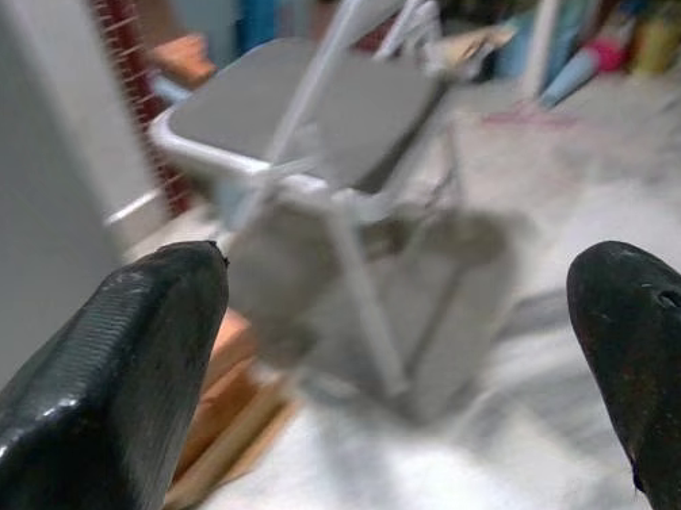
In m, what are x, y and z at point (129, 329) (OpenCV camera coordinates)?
(-0.025, 0.009, 0.067)

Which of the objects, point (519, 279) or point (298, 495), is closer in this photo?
point (298, 495)

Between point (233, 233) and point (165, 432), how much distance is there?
730 millimetres

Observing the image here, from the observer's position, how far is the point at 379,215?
2.317 ft

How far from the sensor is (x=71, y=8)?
911 mm

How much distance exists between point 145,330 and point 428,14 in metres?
0.912

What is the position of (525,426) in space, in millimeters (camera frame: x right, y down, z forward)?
(293, 271, 862)

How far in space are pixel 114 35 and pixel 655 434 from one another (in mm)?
1081

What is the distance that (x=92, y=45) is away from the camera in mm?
959

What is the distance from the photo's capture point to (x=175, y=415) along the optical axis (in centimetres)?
8.0

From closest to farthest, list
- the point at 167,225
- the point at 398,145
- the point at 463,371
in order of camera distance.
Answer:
the point at 398,145
the point at 463,371
the point at 167,225

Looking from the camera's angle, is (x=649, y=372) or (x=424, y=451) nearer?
(x=649, y=372)

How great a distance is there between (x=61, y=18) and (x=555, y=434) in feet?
3.403

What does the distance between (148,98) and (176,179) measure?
0.196 m

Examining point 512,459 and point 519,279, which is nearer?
point 512,459

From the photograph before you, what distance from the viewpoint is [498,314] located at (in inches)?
39.95

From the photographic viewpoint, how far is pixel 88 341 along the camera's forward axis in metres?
0.065

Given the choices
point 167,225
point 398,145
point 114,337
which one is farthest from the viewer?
point 167,225

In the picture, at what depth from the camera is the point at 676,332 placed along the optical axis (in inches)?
2.69

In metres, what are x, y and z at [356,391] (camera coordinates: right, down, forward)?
(0.028, 0.227, 0.923)

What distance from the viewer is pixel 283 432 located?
887 millimetres

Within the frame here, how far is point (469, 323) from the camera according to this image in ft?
3.295

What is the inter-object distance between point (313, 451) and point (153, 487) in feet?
2.732
